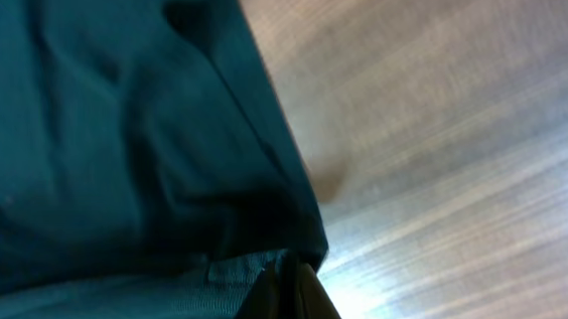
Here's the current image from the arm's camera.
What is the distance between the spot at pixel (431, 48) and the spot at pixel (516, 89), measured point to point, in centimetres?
About 5 cm.
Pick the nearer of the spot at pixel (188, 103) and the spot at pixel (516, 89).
That's the spot at pixel (516, 89).
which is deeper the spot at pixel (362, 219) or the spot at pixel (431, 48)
The spot at pixel (362, 219) lies farther out.
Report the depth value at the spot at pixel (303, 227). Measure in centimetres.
It's about 21 cm away.
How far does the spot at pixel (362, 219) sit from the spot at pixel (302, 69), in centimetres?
The distance is about 10 cm.
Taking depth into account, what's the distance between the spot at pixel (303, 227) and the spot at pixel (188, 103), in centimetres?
About 11 cm, straight-line.
